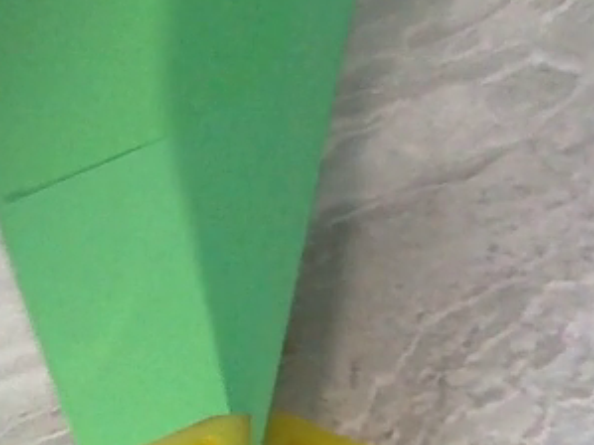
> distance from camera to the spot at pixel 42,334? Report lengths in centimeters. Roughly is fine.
11
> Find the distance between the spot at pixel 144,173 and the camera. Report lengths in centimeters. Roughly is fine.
11
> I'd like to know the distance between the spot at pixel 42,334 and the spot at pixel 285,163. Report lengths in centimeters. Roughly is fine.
4
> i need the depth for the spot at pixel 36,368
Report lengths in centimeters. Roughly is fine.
11
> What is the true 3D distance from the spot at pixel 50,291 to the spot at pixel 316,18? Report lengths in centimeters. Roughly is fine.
6
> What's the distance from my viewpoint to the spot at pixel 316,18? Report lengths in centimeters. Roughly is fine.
11
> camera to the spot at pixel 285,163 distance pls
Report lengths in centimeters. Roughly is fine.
11
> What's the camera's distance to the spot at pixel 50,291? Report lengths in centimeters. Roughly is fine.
11
